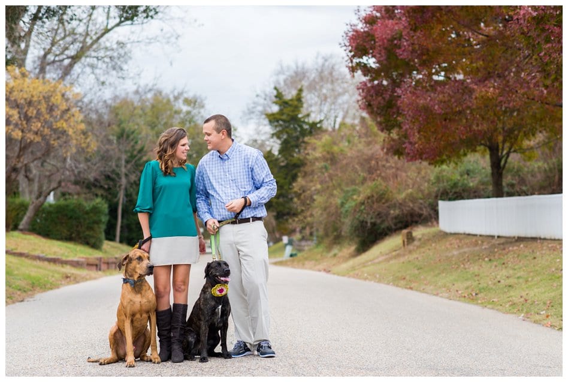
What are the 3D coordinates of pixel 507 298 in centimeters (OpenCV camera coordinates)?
(413, 199, 1368)

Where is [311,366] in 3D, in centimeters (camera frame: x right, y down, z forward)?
(25, 162, 686)

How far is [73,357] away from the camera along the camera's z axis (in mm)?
7469

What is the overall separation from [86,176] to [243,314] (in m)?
33.1

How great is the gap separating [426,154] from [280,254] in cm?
3705

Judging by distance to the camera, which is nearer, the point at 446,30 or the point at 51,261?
the point at 446,30

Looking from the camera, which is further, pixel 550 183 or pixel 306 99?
pixel 306 99

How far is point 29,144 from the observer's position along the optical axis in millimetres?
29031

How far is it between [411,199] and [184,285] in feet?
81.4

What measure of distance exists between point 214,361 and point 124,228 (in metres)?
42.0

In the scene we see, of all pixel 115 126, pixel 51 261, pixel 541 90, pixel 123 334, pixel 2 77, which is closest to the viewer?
pixel 123 334

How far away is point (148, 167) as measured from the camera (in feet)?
23.0

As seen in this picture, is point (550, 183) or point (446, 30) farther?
point (550, 183)

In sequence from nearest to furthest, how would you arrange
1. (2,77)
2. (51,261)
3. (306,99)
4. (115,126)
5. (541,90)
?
(2,77), (541,90), (51,261), (115,126), (306,99)

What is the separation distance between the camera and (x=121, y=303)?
6.67 meters

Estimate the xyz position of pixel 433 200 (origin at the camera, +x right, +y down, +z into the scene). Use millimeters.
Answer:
(6173, 396, 30609)

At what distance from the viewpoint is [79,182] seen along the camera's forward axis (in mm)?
43719

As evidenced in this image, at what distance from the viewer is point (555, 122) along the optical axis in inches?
751

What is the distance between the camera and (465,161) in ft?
99.2

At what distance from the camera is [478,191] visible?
1126 inches

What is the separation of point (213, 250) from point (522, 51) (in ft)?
37.0

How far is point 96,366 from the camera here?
268 inches

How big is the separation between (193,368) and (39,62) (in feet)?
109
